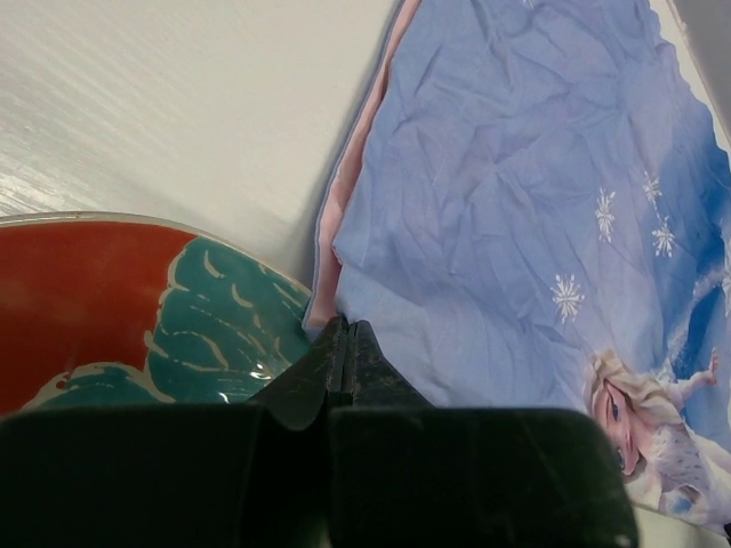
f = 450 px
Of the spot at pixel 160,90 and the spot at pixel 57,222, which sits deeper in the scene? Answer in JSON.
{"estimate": "spot at pixel 160,90"}

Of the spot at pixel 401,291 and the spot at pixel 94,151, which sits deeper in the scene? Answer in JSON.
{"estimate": "spot at pixel 401,291"}

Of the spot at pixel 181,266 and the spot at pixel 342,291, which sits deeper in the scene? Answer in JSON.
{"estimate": "spot at pixel 342,291"}

